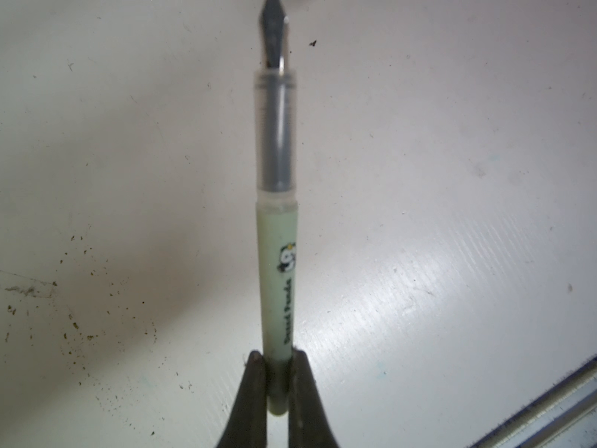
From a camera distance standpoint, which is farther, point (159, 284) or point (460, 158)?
point (460, 158)

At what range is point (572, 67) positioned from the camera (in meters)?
0.207

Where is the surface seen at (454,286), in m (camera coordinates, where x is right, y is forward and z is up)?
(0.114, 0.195, -0.043)

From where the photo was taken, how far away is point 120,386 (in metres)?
0.172

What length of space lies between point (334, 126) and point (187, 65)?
12.0 cm

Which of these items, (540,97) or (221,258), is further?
(540,97)

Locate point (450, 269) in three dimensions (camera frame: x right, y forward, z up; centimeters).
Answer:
(11.2, 19.5, -3.2)

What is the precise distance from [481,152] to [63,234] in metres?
0.318

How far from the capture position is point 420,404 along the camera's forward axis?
0.624 ft

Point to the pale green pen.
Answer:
(277, 252)

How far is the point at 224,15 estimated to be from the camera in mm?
186

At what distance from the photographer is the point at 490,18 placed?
20.3 cm

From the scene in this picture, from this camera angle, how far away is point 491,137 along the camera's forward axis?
7.90 inches

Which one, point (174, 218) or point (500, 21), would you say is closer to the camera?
point (174, 218)

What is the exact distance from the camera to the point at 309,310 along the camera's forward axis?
0.185 m

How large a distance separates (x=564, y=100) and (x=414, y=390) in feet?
0.765

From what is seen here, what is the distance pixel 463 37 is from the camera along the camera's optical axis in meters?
0.201

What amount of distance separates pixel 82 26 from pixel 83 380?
0.817 ft
